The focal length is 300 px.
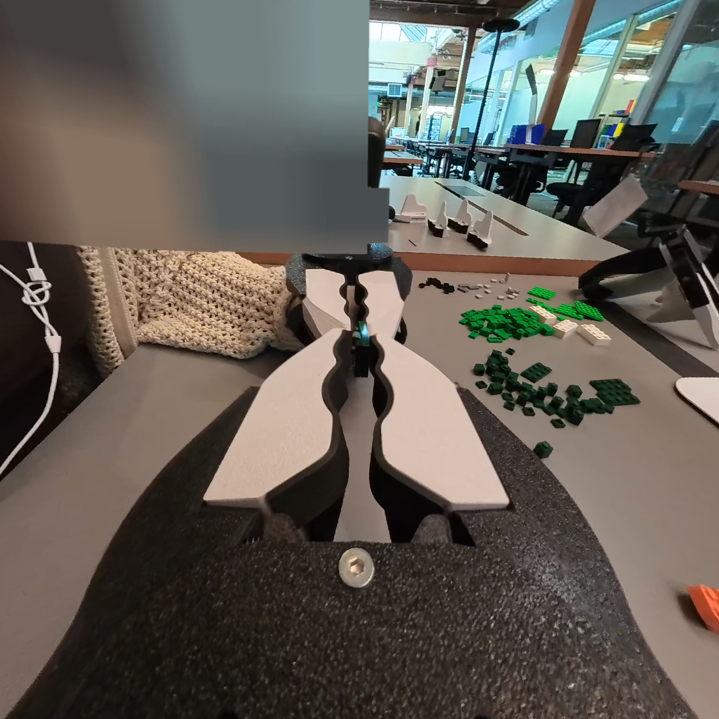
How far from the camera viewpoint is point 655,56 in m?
3.89

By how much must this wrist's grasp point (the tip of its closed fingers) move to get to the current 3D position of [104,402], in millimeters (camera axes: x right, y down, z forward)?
(-212, 45, 107)

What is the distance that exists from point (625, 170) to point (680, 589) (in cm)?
373.5

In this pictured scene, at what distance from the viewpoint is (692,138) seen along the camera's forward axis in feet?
11.89

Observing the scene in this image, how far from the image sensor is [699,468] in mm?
225

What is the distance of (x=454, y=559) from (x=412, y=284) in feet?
1.51

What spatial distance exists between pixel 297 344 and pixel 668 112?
616.0cm

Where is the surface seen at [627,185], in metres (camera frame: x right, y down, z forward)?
(2.205, -1.434, 2.486)

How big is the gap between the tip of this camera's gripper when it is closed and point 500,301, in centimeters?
37.3

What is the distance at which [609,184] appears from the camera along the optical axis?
2.75 meters

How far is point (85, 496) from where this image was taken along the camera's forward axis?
188 millimetres

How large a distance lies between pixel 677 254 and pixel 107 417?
62.0 cm

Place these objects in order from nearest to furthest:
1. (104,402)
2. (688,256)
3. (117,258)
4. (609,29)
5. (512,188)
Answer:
(104,402)
(117,258)
(688,256)
(512,188)
(609,29)

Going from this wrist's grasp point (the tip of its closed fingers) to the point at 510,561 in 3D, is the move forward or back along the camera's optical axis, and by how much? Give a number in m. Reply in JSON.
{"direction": "back", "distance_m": 0.089}

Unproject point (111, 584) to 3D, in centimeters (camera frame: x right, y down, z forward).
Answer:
(-4.1, 3.7, 5.0)

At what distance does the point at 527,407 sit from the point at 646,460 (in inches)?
3.39

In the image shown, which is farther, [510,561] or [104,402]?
[104,402]

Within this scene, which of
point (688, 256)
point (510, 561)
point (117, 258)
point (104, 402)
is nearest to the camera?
point (510, 561)

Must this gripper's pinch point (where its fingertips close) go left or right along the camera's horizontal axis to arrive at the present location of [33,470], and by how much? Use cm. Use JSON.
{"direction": "left", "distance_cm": 21.6}

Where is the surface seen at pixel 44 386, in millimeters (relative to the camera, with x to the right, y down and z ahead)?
(-226, 19, 216)

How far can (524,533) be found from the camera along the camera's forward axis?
0.06m

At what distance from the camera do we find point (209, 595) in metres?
0.05

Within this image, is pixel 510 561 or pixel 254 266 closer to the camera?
pixel 510 561

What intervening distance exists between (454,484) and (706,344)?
0.51 metres

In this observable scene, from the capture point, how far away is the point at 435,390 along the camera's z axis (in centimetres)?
9.4

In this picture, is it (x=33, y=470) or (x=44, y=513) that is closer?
(x=44, y=513)

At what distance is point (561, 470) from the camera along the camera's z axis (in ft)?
0.72
